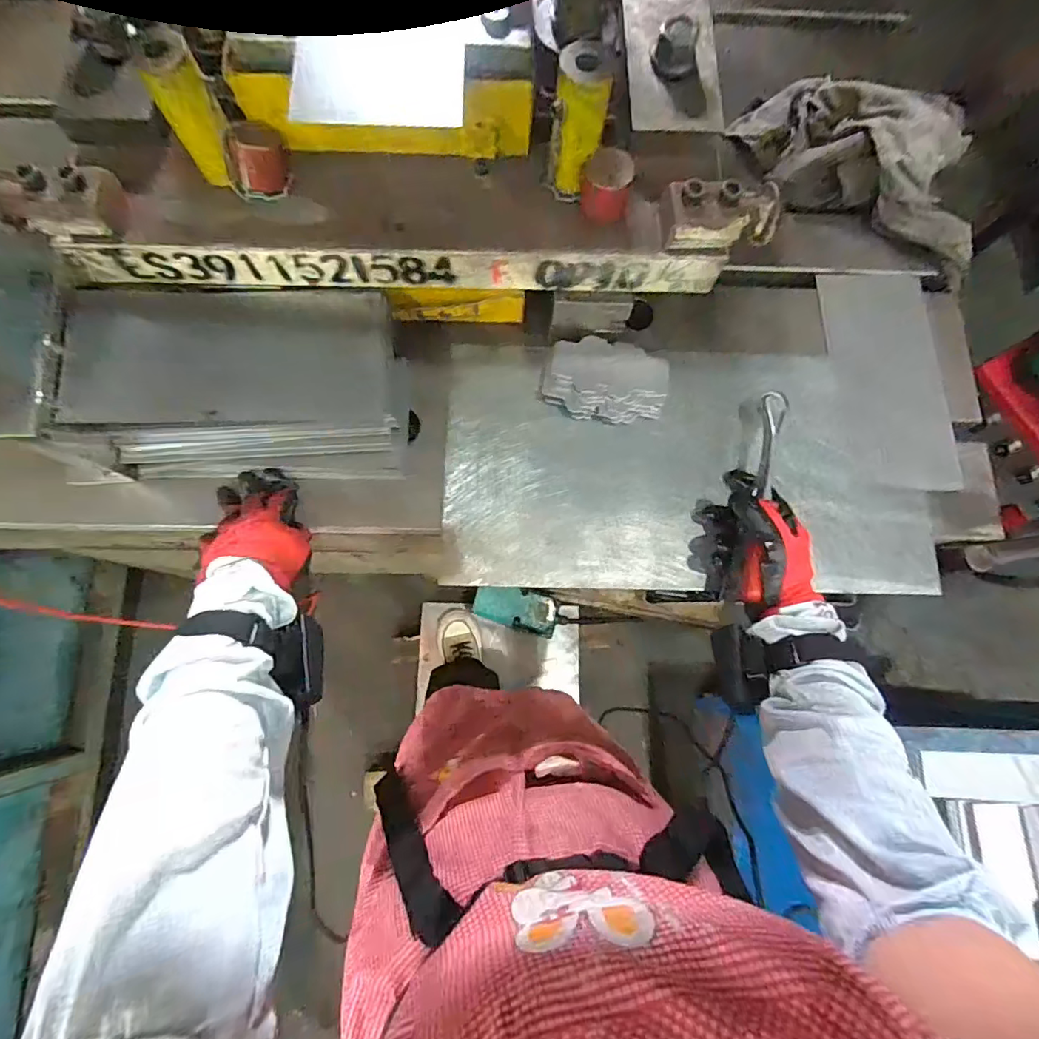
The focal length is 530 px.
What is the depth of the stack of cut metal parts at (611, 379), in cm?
54.0
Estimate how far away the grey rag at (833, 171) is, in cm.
58.9
